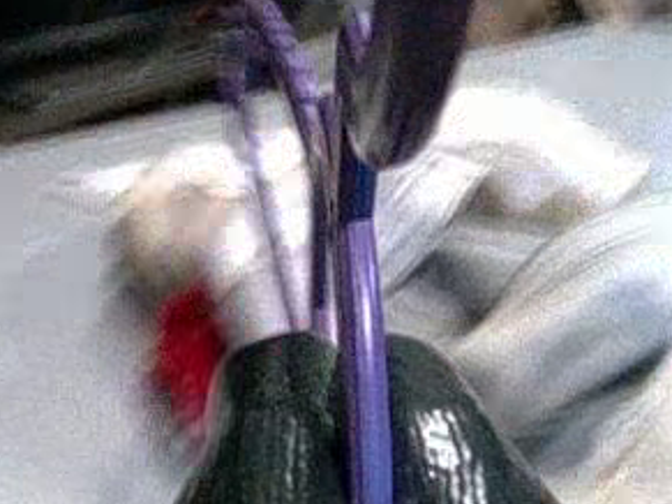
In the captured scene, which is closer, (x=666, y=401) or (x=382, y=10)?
(x=382, y=10)

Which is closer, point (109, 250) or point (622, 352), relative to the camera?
point (622, 352)

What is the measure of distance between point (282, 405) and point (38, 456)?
0.36m

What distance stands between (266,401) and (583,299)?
0.32 meters

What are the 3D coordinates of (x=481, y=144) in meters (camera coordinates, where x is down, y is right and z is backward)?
(-0.055, 0.073, -0.492)

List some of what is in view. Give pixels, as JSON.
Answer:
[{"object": "purple hanger", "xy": [340, 225]}]

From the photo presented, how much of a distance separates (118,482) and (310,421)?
13.38 inches

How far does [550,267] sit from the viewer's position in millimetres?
434

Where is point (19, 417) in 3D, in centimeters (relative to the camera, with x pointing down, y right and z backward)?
(7.8, -15.0, -43.2)

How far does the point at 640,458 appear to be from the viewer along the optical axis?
0.41 m

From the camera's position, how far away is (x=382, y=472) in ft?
0.23

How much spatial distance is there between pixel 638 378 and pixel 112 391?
0.24 metres

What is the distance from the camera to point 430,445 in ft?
0.23

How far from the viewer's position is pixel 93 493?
0.38 meters

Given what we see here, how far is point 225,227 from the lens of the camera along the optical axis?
0.48 metres

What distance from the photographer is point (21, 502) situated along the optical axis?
0.38 m

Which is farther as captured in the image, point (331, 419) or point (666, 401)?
point (666, 401)

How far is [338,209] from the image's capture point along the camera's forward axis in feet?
0.27
